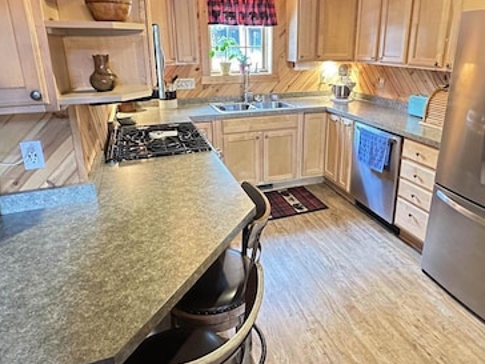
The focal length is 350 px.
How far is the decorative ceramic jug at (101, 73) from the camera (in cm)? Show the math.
Opposite edges: (102, 53), (102, 92)
Actual size: about 16.0 cm
Apparent size = 92 - 53 = 39 px
Depth = focal length * actual size / apparent size = 350 * 16.0 / 39 = 143.6 cm
